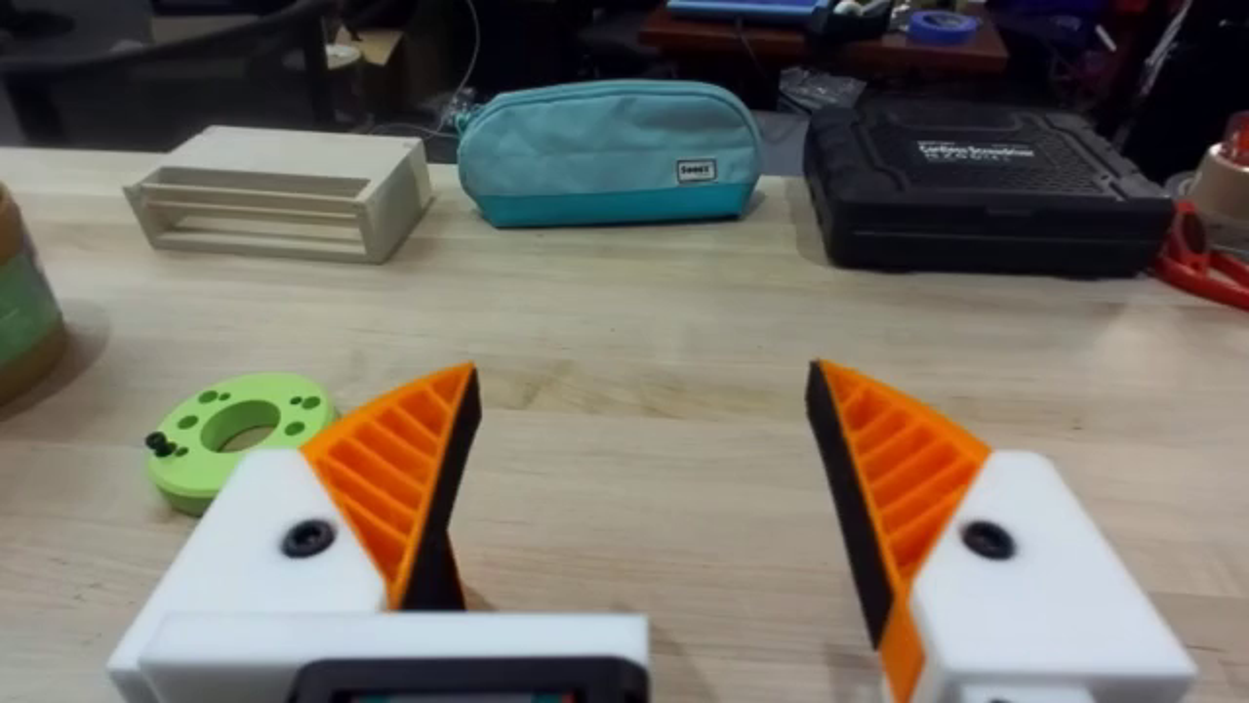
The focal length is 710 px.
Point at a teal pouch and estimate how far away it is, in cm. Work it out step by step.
Pixel: (607, 147)
Endpoints: (457, 156), (761, 149)
Apparent size = √((761 - 457)² + (156 - 149)²) = 304 px
True size ≈ 23.7 cm
Distance from the camera = focal length · true size / apparent size = 710 · 23.7 / 304 = 55.4 cm
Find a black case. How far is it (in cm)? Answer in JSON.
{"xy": [996, 186], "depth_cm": 48.5}
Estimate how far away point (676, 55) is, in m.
1.382
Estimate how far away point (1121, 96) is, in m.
2.165
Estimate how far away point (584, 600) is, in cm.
31.4
